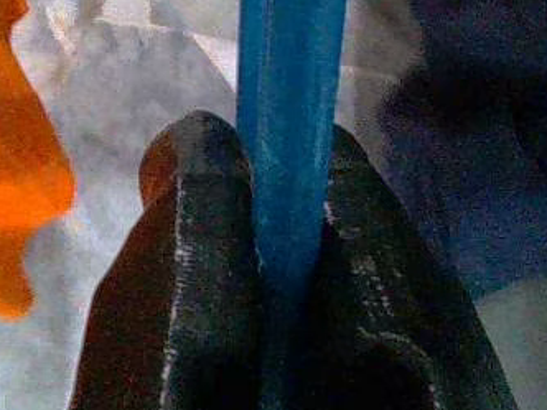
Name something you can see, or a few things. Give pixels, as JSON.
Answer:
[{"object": "dark navy garment", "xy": [542, 17]}]

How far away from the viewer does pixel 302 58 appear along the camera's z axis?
61mm

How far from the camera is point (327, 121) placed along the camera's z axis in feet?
0.207

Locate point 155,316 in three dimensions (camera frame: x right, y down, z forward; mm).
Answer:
(-10, 10, 59)

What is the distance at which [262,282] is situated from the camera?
0.070 metres

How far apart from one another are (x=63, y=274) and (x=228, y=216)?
0.637m

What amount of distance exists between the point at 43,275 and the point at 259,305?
64.2cm

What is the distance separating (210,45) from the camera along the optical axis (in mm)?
708

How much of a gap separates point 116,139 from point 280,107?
656mm

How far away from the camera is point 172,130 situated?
0.286 feet

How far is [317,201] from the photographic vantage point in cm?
6.6

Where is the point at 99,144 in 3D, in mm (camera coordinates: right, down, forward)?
(-184, -63, 690)

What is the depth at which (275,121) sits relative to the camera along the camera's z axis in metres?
0.062

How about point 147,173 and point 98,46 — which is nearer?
point 147,173

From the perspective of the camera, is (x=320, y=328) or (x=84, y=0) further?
(x=84, y=0)

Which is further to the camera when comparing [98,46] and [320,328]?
[98,46]

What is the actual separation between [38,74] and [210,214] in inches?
26.84

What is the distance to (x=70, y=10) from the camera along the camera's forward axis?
0.694 metres
